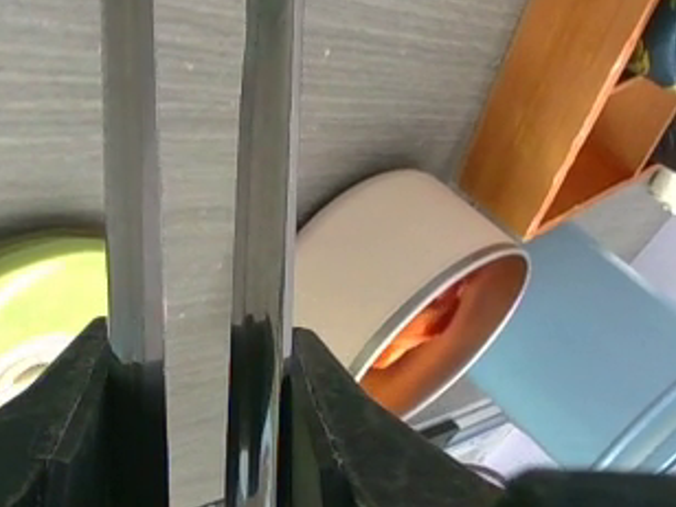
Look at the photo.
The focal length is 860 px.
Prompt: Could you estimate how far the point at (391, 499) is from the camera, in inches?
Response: roughly 3.0 inches

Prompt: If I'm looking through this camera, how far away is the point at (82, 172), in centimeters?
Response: roughly 25.8 centimeters

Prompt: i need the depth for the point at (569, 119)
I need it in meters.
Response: roughly 0.384 meters

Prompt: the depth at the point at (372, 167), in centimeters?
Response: roughly 38.3 centimeters

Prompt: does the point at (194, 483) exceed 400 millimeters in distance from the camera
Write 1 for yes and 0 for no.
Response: 1

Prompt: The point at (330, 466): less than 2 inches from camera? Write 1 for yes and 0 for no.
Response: 0

